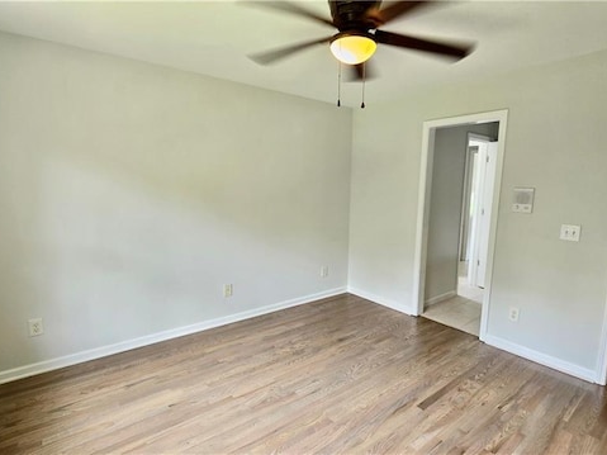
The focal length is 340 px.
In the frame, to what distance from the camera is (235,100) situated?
328 cm

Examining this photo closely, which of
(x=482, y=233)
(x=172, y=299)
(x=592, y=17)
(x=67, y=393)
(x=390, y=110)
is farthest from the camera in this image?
(x=482, y=233)

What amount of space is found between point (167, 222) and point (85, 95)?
3.68ft

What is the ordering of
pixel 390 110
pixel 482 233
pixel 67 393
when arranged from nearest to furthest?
pixel 67 393, pixel 390 110, pixel 482 233

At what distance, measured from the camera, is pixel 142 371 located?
2646mm

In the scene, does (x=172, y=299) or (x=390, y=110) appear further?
(x=390, y=110)

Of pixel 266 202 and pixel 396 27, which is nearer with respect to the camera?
pixel 396 27

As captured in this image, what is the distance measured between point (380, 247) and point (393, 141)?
49.8 inches

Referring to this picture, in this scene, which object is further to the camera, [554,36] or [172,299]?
[172,299]

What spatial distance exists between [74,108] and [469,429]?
3.44m

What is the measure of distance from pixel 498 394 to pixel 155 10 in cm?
333

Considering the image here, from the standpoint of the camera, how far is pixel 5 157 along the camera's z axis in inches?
92.2

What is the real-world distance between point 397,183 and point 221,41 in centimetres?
234

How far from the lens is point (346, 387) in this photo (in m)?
2.45

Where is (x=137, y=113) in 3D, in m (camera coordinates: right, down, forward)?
(-1.34, -0.92, 2.78)

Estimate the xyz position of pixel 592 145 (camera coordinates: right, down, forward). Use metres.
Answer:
(2.11, -0.60, 2.39)

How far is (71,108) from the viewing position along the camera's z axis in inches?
99.2

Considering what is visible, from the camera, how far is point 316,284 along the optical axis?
4219 mm

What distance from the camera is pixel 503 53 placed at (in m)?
2.40

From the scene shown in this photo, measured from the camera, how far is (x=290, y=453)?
186cm

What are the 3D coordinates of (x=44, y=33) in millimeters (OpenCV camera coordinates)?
(-1708, -1286, 2307)

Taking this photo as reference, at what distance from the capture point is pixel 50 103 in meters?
2.45

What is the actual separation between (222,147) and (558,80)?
285 centimetres
